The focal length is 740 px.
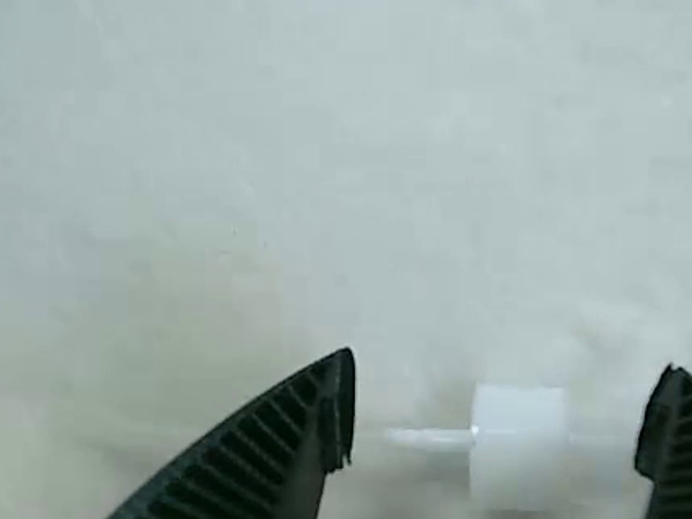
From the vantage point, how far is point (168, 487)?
9.8 cm

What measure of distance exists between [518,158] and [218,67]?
0.070m

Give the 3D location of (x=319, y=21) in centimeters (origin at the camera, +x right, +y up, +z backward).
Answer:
(-0.5, 5.0, -16.0)

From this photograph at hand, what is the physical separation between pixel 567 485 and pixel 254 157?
9.3 cm

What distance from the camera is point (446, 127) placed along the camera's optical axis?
14.9 cm

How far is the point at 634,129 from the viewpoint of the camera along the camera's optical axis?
0.135 m

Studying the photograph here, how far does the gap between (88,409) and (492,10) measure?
0.127m

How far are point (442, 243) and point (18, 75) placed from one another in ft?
0.376

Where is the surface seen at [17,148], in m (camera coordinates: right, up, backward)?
(-0.081, 0.027, -0.187)

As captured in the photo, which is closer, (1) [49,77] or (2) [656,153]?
(2) [656,153]

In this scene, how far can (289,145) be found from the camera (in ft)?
0.528

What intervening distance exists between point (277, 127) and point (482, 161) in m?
0.046

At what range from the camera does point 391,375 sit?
0.500 feet

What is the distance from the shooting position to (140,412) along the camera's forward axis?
0.172m

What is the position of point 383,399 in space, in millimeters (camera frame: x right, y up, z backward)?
(8, -29, -153)

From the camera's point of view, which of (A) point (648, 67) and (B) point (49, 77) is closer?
(A) point (648, 67)

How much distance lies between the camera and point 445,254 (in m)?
0.149

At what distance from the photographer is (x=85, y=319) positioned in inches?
7.00

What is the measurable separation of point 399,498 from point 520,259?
5.6 cm

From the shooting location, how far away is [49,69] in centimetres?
18.5
